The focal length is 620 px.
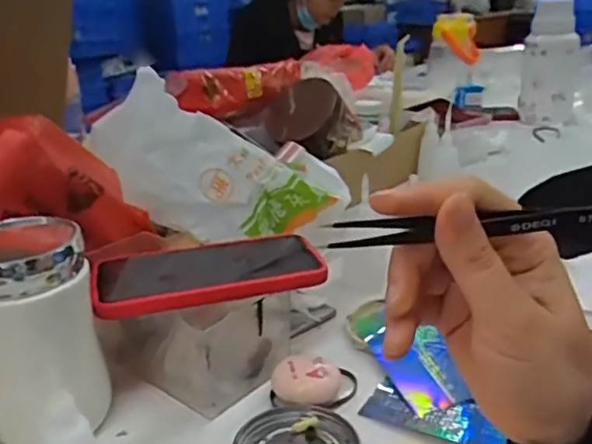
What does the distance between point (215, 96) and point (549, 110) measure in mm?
770

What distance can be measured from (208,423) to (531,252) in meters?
0.264

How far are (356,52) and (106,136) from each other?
2.486ft

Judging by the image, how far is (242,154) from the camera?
0.547 m

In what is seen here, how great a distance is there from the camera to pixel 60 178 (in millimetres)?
467

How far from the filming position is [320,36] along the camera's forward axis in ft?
6.864

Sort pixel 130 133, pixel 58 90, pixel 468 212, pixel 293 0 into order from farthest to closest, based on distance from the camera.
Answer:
pixel 293 0, pixel 58 90, pixel 130 133, pixel 468 212

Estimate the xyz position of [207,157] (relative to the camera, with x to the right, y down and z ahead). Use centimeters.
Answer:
(-7.9, -5.8, 55.4)

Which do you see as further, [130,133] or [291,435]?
[130,133]

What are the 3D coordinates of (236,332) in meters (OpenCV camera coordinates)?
(-0.043, 0.080, 0.445)

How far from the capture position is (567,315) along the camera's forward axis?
0.250 meters

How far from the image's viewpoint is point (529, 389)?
245 mm

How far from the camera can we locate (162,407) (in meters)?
0.444

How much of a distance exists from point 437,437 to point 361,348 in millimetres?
116

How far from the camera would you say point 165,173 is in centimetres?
55.1

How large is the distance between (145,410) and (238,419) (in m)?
0.070

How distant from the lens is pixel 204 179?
1.836ft

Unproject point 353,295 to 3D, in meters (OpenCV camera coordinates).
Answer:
(0.052, 0.067, 0.566)

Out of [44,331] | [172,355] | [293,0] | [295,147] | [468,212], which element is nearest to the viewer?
[468,212]

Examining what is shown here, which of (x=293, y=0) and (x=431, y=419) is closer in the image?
(x=431, y=419)

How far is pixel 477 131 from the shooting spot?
1006mm

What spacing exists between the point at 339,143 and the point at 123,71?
6.833 ft

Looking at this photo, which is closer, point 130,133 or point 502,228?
point 502,228
